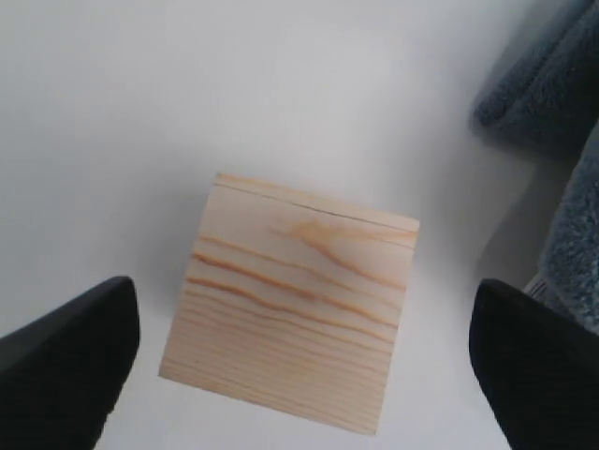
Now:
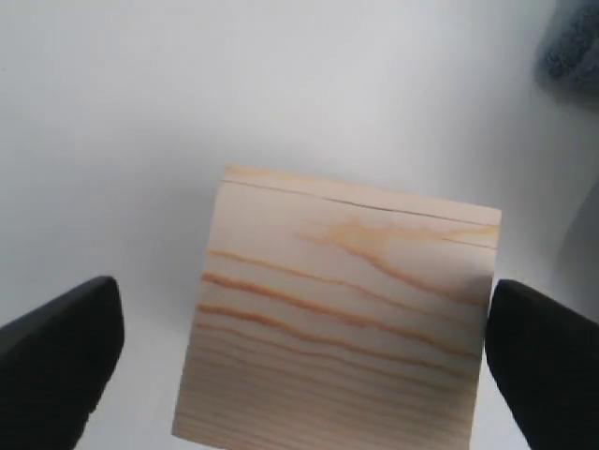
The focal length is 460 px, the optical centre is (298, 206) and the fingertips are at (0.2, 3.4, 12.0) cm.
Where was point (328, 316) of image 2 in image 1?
[286, 291]
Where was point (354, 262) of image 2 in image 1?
[310, 252]
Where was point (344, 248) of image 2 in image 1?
[303, 242]
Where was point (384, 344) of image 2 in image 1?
[326, 313]
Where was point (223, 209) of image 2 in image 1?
[213, 205]
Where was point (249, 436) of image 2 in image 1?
[218, 378]
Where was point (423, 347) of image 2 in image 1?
[355, 316]
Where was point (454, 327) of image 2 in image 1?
[379, 303]
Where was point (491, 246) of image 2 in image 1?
[411, 246]
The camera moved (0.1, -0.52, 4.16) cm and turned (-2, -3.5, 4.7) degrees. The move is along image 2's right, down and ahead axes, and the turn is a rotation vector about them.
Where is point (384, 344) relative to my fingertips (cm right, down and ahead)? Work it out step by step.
Match in image 1: (326, 313)
Lens distortion: small
Corrected for the turn = (326, 313) rotated by (2, 3.5, -4.7) degrees = (362, 293)
Shift in y = 293 - 344 = -51 px
Pixels from centre = 293 - 206 = 87 px
Depth = (focal length · move down - pixels from centre · move ahead) / shift = (460 · (-0.52) - 87 · 4.16) / (-51) = (-239.2 - 361.92) / (-51) = -601.12 / (-51) = 11.8 cm
Right of the camera = (x - centre x) · depth / focal length = (384 - 298) · 11.8 / 460 = 2.2 cm
Down from the camera = (y - centre y) · depth / focal length = (344 - 206) · 11.8 / 460 = 3.5 cm
From the fingertips = (right, down, depth) - fingertips = (2.2, 3.5, 11.8) - (0.2, 3.4, 12.0) = (2.0, 0.1, -0.2) cm
Would the fingertips close on that exact spot? maybe
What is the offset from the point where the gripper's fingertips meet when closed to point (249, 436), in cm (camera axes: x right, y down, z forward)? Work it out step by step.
Match in image 1: (218, 378)
Lens distortion: small
Corrected for the turn = (218, 378) rotated by (2, 3.5, -4.7) degrees = (261, 363)
Shift in y = 363 - 436 = -73 px
Pixels from centre = 363 - 206 = 157 px
Depth = (focal length · move down - pixels from centre · move ahead) / shift = (460 · (-0.52) - 157 · 4.16) / (-73) = (-239.2 - 653.12) / (-73) = -892.32 / (-73) = 12.2 cm
Right of the camera = (x - centre x) · depth / focal length = (249 - 298) · 12.2 / 460 = -1.3 cm
Down from the camera = (y - centre y) · depth / focal length = (436 - 206) · 12.2 / 460 = 6.1 cm
From the fingertips = (right, down, depth) - fingertips = (-1.3, 6.1, 12.2) - (0.2, 3.4, 12.0) = (-1.5, 2.7, 0.2) cm
Would the fingertips close on that exact spot? no
